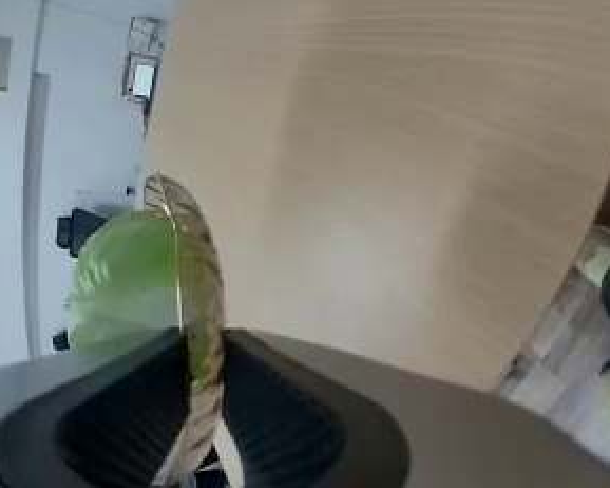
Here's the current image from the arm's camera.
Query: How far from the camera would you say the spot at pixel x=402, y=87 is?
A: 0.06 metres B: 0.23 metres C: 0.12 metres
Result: B: 0.23 metres
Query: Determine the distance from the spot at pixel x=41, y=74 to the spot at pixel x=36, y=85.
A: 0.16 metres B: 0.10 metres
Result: B: 0.10 metres
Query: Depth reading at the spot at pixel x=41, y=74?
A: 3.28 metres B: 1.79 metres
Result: B: 1.79 metres
